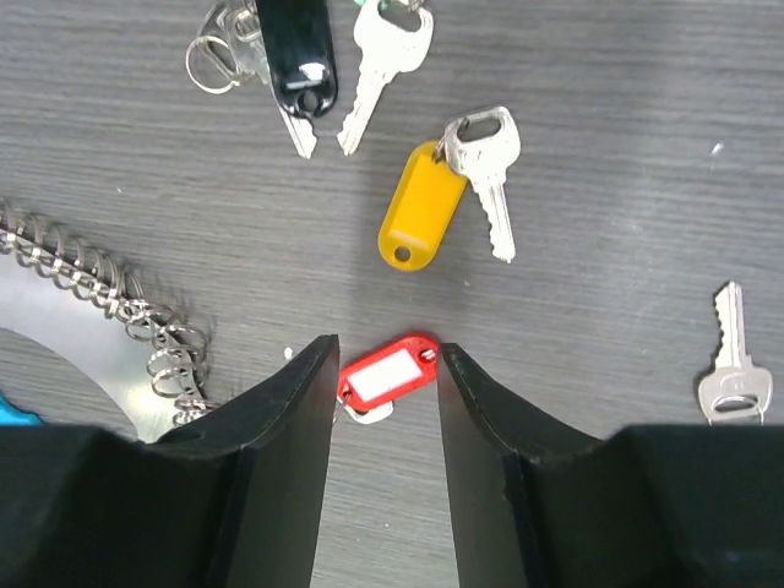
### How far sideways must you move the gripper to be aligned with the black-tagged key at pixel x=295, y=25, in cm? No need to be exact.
left by 3 cm

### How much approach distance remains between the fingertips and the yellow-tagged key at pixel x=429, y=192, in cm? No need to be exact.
5 cm

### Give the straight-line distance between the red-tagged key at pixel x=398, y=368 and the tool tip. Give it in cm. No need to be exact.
4 cm

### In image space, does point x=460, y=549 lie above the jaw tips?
no

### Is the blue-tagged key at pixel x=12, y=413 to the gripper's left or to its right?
left

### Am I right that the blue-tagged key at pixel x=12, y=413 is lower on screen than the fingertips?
yes

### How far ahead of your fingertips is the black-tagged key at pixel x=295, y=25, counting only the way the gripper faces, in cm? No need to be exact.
9 cm

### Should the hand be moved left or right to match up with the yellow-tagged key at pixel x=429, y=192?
right

